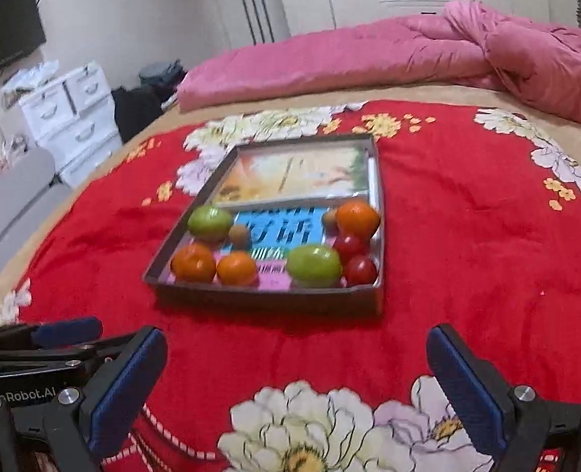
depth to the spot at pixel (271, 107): 29.5in
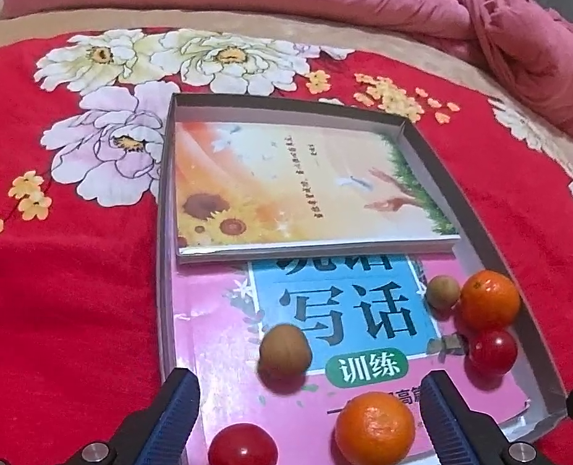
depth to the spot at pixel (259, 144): 11.9in
